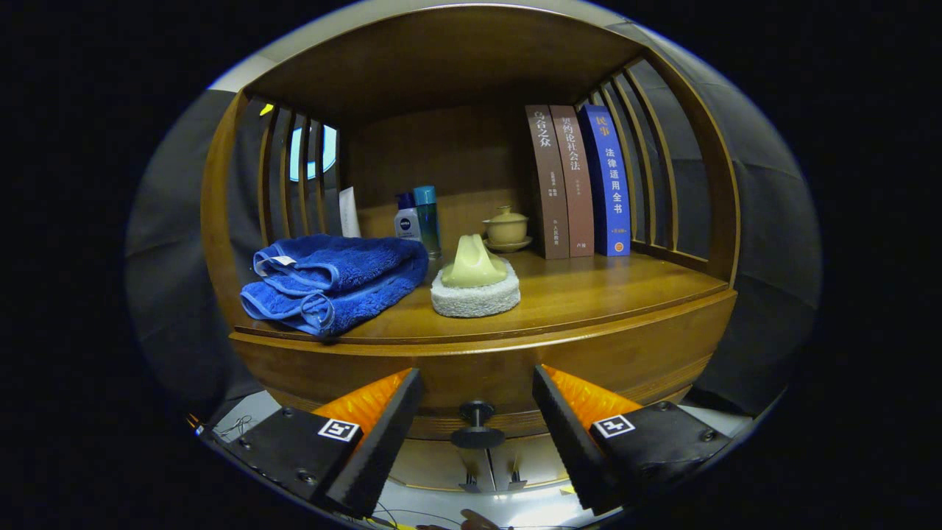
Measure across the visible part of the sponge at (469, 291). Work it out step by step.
Real span ~ 6.9 cm
Opposite edges: (432, 301), (518, 280)
Span in the image = sqrt((518 - 432)**2 + (301 - 280)**2) = 89 px
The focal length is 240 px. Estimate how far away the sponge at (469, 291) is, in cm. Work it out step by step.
Depth = focal length * real span / span in the image = 240 * 6.9 / 89 = 18.6 cm
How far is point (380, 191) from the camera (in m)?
0.453
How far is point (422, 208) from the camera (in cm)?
38.8
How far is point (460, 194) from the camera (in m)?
0.457
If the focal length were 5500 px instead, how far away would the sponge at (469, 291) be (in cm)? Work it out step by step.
Depth = focal length * real span / span in the image = 5500 * 6.9 / 89 = 426.4 cm
